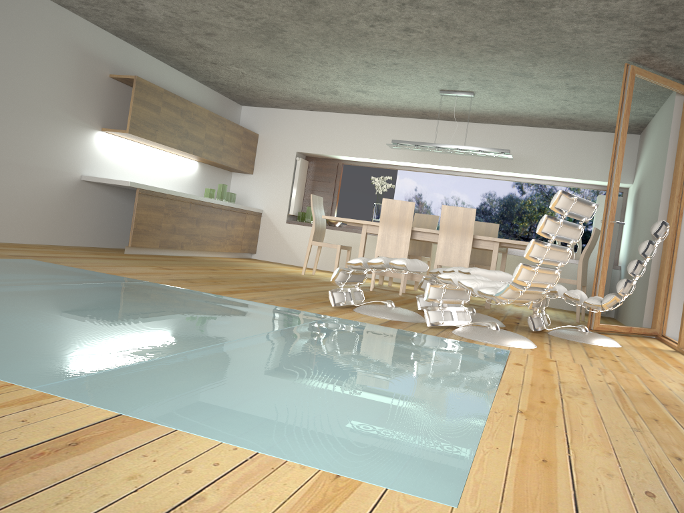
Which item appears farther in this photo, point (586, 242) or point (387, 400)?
point (586, 242)

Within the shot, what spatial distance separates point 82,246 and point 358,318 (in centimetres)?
423

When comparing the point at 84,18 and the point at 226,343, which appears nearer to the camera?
the point at 226,343

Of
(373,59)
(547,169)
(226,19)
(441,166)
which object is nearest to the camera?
(226,19)

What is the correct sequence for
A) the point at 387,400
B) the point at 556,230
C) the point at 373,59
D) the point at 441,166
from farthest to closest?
the point at 441,166, the point at 373,59, the point at 556,230, the point at 387,400

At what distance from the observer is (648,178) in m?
5.47

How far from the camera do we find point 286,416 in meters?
1.62

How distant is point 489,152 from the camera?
22.9ft

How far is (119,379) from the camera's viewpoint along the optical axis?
1.74 meters

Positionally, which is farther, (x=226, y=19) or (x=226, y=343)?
(x=226, y=19)

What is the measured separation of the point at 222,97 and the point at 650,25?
20.6 feet

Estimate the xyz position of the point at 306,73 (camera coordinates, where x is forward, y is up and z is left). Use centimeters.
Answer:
(720, 201, 43)

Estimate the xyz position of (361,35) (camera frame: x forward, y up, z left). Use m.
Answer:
(5.62, 1.93, -0.19)

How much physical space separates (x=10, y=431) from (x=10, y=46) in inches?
213

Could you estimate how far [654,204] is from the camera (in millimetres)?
5528

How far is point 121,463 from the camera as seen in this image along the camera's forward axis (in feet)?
3.82

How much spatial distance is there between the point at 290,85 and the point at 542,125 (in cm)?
346

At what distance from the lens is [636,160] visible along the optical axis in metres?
5.38

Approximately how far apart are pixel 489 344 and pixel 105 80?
17.6 ft

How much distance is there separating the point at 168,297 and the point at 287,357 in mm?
1487

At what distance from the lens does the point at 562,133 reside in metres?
8.15

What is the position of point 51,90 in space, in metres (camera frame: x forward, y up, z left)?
(6.06, 1.52, 2.98)

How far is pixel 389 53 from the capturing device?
6.03m
